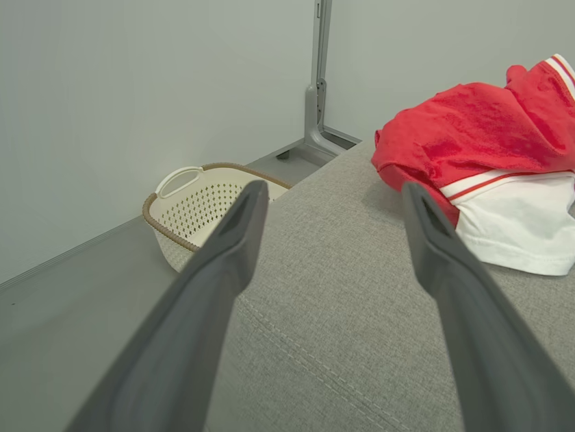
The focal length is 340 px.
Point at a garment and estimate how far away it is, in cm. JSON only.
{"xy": [496, 145], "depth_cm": 30.0}
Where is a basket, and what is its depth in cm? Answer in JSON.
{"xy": [183, 213], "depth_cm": 70.4}
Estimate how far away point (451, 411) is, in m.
0.20
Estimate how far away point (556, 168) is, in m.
0.29
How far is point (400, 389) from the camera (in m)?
0.21
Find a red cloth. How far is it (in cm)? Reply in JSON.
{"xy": [517, 127], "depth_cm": 29.1}
